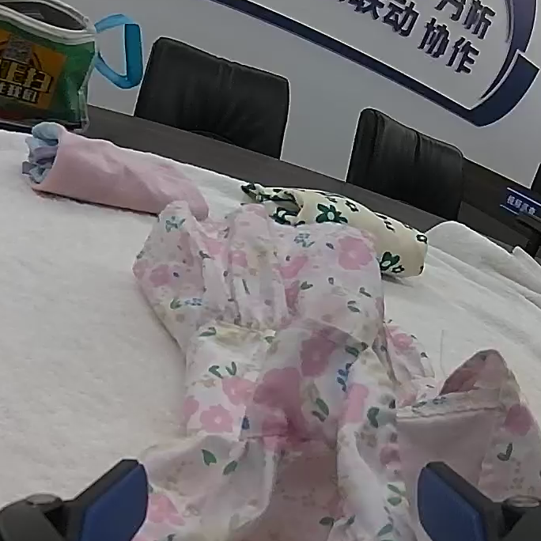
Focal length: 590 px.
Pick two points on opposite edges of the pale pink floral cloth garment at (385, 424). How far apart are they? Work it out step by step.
Actual size ~ 13.6 cm
Endpoints: (183, 418), (538, 429)
Apparent size = sqrt((538 - 183)**2 + (429 - 418)**2) = 355 px
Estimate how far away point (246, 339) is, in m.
0.269
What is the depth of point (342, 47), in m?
2.794
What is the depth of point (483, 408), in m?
0.198
